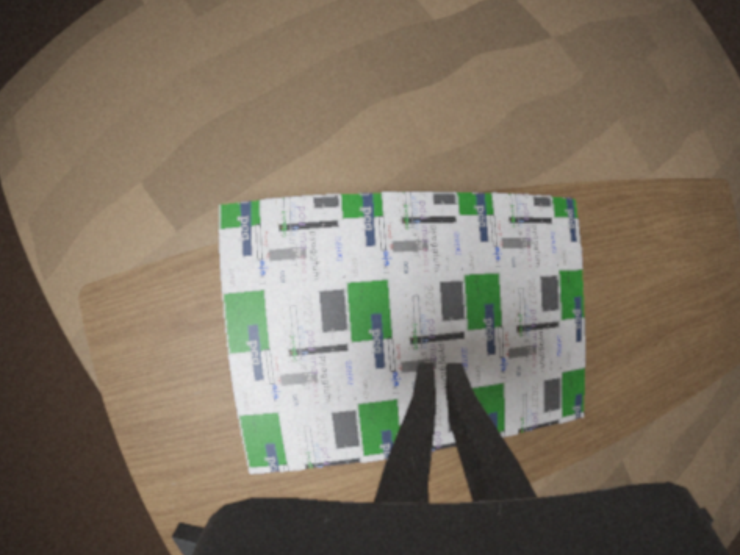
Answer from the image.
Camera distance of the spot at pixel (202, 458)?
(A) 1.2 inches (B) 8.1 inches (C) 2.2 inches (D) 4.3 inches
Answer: B
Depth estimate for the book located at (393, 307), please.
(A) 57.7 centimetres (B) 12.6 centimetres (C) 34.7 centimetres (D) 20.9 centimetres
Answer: D
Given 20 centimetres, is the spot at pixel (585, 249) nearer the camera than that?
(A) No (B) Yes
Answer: A
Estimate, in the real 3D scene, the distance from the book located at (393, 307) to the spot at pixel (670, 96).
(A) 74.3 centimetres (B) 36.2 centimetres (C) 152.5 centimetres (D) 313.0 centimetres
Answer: B
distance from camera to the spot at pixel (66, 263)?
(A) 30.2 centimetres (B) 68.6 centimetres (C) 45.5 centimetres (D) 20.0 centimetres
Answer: D
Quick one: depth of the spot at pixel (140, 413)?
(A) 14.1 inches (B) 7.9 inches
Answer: B
